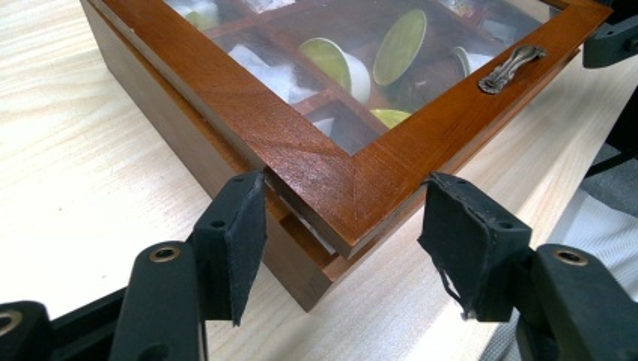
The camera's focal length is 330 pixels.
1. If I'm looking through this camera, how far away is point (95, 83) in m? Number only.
0.196
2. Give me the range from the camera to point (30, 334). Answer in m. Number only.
0.051
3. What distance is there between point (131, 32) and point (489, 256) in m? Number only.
0.151
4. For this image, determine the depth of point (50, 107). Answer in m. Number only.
0.181
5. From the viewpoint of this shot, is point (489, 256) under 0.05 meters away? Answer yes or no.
No.
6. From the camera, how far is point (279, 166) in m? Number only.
0.094
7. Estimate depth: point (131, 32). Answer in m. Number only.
0.132
